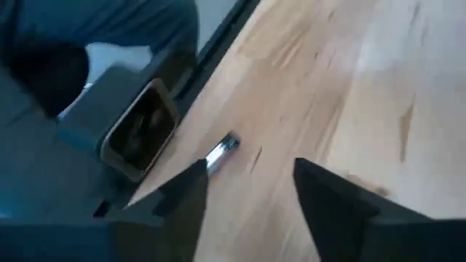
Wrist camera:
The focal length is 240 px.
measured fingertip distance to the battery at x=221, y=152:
0.04 m
